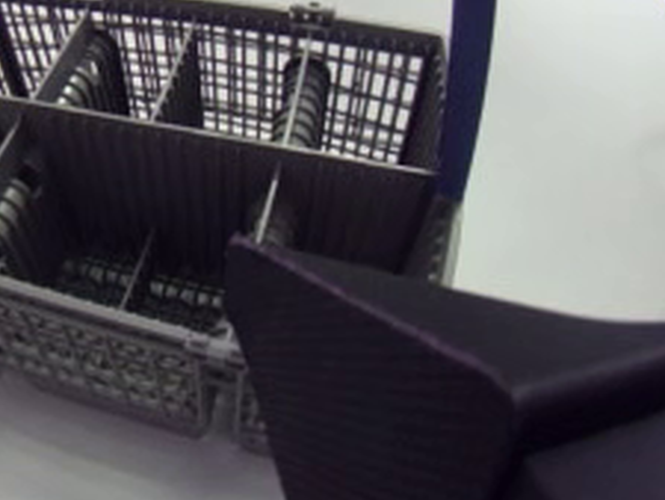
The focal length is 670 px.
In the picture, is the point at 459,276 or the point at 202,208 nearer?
the point at 202,208

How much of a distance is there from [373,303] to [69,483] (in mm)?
242

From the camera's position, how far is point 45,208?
0.27m

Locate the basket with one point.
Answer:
[155, 176]

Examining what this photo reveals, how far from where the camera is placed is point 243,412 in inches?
10.07

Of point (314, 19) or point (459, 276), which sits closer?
point (314, 19)

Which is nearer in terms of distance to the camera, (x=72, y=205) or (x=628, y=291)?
(x=72, y=205)

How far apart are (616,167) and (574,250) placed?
2.85 inches

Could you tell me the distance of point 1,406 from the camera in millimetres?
278

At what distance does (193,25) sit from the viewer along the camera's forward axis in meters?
0.27

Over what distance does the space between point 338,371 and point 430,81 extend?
8.63 inches

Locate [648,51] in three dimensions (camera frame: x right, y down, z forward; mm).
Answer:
(252, -126, 459)

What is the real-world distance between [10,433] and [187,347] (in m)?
0.13

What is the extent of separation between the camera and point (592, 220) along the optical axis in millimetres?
373

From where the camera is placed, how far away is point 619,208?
380 millimetres

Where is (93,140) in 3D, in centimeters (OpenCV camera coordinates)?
(-9.4, -4.2, 24.8)

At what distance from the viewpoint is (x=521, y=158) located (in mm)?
392

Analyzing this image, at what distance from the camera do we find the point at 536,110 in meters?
0.41
